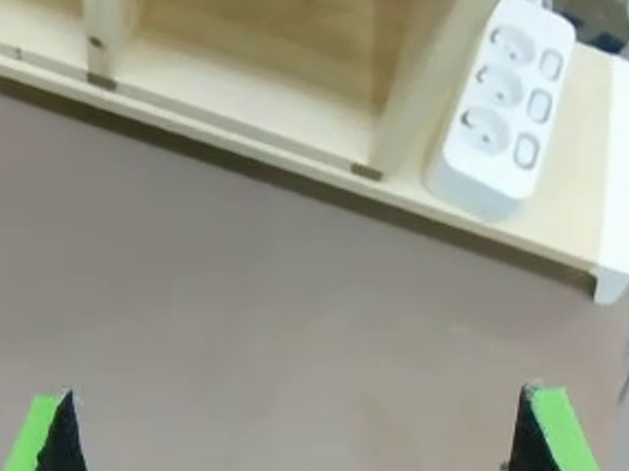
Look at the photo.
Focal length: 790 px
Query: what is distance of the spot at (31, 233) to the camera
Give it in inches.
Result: 20.8 inches.
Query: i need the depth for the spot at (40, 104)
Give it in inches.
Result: 22.3 inches.
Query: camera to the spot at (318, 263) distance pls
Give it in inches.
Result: 22.2 inches.
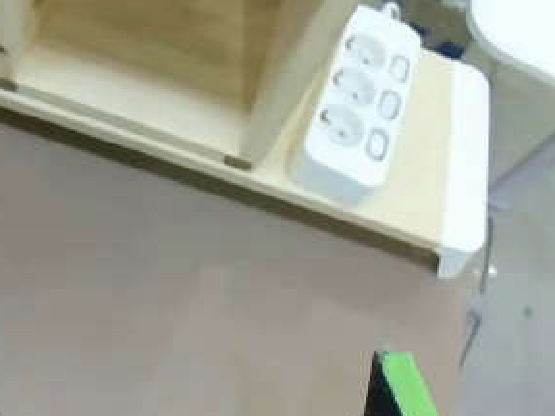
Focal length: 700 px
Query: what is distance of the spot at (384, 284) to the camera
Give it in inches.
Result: 23.6 inches.
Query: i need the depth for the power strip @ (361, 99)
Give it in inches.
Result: 21.9 inches.
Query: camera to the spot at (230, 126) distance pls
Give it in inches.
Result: 21.0 inches.
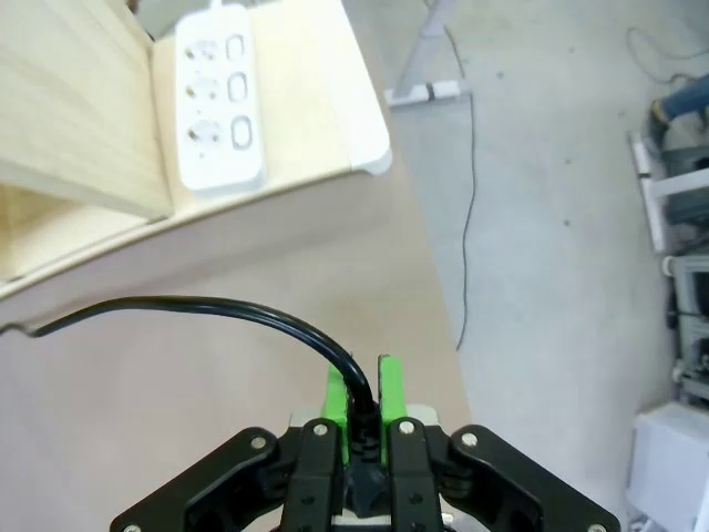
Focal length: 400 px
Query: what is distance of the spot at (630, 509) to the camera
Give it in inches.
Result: 55.3 inches.
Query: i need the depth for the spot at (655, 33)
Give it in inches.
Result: 56.2 inches.
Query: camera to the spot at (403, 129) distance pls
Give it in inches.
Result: 51.8 inches.
